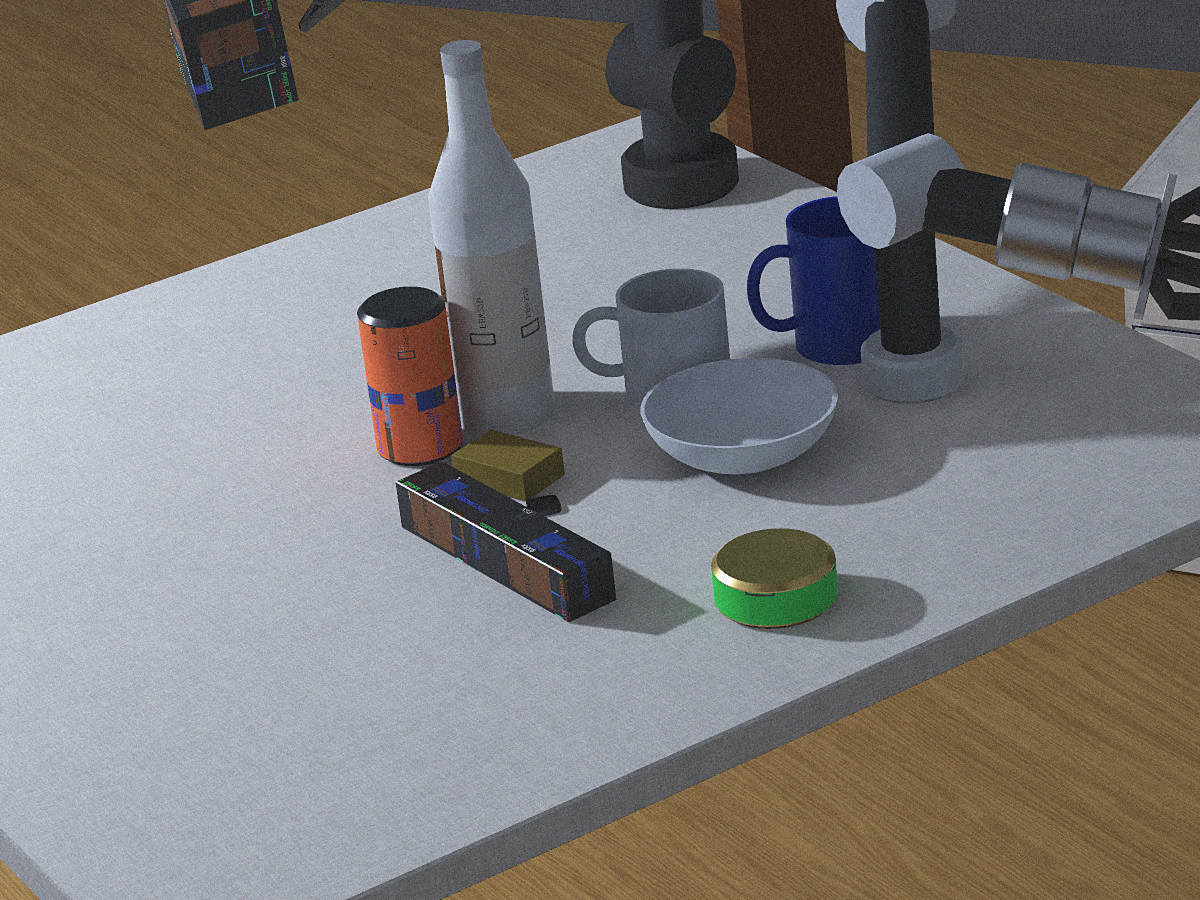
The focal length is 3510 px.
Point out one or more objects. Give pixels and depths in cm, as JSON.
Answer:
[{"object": "can", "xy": [410, 375], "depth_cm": 260.0}]

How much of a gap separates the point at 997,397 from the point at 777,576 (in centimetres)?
35.5

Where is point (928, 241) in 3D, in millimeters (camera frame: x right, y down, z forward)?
(244, -155, 2610)

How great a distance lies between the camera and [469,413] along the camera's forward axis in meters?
2.672

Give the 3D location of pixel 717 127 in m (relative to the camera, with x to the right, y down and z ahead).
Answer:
(0.186, -0.511, 5.558)

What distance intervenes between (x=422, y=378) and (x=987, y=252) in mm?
2539

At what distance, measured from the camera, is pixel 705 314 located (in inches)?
104.15

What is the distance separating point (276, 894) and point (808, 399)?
66.7 cm

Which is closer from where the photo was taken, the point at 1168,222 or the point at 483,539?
the point at 1168,222

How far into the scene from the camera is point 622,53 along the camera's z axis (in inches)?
118.20

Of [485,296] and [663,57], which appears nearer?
[485,296]

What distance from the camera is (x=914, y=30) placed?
96.76 inches

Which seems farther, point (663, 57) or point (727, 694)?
point (663, 57)

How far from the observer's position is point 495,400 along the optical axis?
265.6 centimetres

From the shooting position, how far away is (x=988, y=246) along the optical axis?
16.584 feet

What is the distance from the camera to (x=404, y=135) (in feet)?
18.568

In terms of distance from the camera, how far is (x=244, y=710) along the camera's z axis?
2347 millimetres

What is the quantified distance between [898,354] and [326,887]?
0.719m
